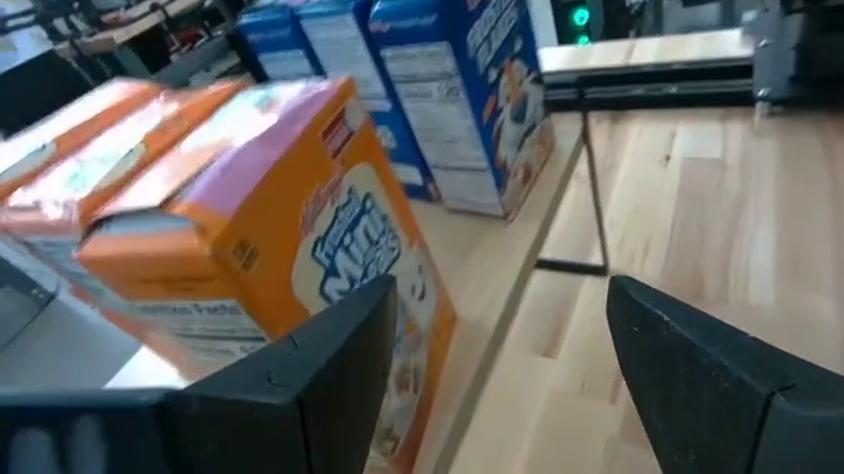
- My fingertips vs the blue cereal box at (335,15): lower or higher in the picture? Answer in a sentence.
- The fingertips are lower in the picture.
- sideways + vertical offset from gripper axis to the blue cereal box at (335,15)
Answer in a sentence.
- It's 7 centimetres to the left and 7 centimetres up.
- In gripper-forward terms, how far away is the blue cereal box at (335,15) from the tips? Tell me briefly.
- About 13 centimetres, forward only.
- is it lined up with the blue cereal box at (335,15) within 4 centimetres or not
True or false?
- False
